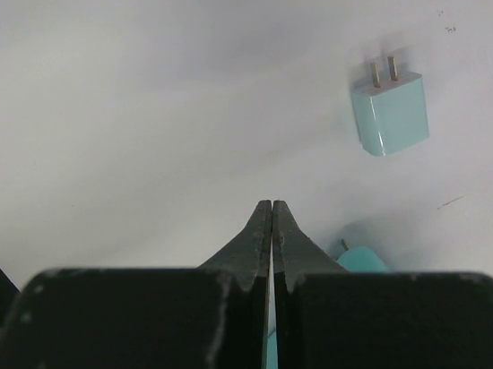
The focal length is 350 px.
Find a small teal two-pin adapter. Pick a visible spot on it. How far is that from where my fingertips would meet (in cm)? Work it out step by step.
Where the fingertips would meet: pixel (271, 209), depth ≈ 14.9 cm
Small teal two-pin adapter: pixel (391, 115), depth ≈ 21.3 cm
Forward = object depth - fingertip depth = 21.3 - 14.9 = 6.4 cm
Right of the fingertips ≈ 7.2 cm
Down from the fingertips ≈ -4.9 cm
Total distance = sqrt(forward^2 + right^2 + down^2) = sqrt(6.4^2 + 7.2^2 + (-4.9)^2) = 10.8 cm
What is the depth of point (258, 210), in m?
0.13
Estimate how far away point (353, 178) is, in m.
0.25
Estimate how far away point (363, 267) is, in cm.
25.0
